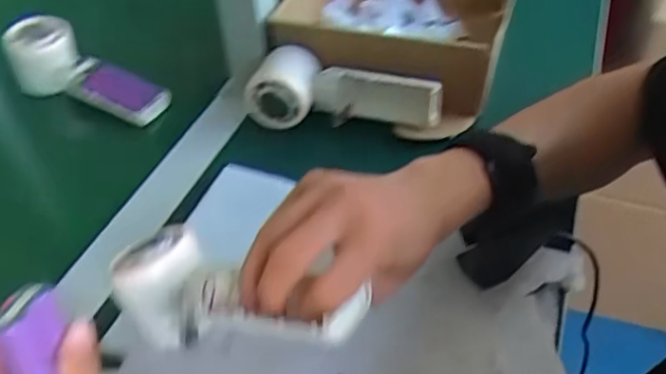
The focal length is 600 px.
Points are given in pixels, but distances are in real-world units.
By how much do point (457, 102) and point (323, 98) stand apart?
11.9cm

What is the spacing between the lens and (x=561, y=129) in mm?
412

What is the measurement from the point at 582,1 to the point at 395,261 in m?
0.466

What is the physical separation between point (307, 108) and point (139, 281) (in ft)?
0.788

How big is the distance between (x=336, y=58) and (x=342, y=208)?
0.817ft

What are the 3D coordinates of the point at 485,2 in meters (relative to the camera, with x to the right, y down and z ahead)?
(0.164, -0.199, 0.651)

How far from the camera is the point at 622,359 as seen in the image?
1.739 feet

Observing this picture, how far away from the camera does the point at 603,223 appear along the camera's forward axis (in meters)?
0.537

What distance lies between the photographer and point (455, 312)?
0.384 meters

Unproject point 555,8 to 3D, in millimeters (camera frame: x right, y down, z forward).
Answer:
(228, -183, 617)

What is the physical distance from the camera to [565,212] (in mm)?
458

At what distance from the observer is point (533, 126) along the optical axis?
1.343 feet

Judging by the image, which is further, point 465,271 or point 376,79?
point 376,79

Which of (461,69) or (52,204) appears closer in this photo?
(461,69)

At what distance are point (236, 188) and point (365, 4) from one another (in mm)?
305

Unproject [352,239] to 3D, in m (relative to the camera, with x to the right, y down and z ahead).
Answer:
(0.009, 0.025, 0.292)

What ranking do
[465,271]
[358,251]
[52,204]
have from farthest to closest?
[52,204]
[465,271]
[358,251]

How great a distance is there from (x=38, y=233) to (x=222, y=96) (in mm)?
715

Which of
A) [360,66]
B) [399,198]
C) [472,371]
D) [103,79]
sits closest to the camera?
[399,198]

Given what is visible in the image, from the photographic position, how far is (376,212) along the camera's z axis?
0.301 metres

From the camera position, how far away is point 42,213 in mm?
1084

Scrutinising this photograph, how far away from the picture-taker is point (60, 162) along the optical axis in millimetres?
986

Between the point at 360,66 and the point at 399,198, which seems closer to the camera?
the point at 399,198
